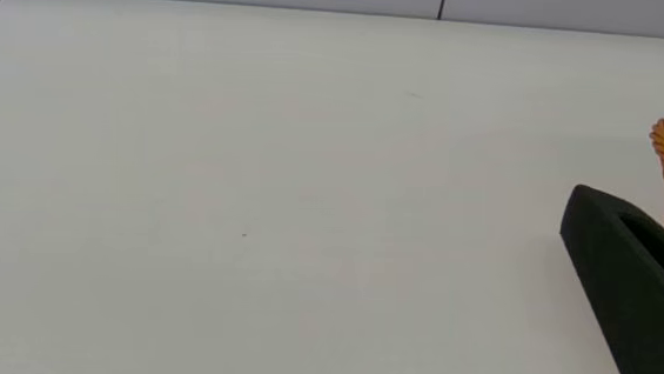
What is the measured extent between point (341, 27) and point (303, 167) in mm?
225

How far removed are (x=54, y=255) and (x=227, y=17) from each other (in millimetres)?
338

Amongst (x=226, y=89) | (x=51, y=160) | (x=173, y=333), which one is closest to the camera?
(x=173, y=333)

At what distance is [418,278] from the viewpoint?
1.424 feet

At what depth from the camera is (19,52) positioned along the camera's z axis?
574mm

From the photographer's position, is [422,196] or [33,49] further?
[33,49]

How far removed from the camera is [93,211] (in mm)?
436

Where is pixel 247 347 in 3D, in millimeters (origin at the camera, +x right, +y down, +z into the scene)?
(-43, 80, 371)

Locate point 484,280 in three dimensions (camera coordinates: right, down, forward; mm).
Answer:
(85, 54, 441)

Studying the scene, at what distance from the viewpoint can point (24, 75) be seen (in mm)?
546

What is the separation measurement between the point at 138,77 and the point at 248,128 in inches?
4.05

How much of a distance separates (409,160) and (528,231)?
3.68 inches

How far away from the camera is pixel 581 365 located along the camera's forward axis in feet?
1.311

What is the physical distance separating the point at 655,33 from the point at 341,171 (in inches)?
15.92

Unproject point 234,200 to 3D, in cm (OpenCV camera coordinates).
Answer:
(-6.1, 0.9, 46.4)

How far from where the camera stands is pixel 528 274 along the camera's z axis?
1.481ft

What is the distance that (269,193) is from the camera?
476 millimetres

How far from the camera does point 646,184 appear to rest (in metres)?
0.552

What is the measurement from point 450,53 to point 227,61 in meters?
0.196

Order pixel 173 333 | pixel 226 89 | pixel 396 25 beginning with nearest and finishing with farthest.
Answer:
pixel 173 333
pixel 226 89
pixel 396 25

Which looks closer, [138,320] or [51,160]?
[138,320]

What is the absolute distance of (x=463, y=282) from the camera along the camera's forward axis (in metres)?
0.438

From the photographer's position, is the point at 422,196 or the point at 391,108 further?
the point at 391,108
